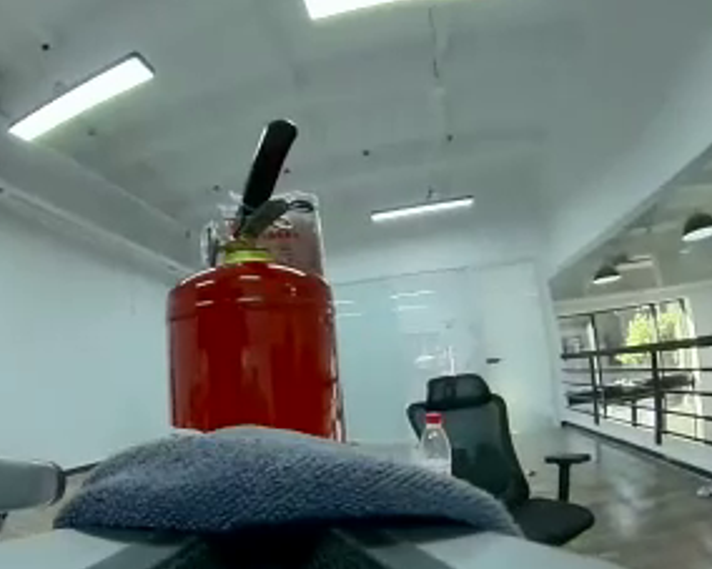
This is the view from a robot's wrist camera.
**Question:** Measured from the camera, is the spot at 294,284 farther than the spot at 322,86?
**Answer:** no

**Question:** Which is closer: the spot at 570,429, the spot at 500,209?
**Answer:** the spot at 570,429

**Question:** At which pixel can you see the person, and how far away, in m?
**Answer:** I don't see the person anywhere in the frame.

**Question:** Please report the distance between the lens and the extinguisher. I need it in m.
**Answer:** 0.22 metres

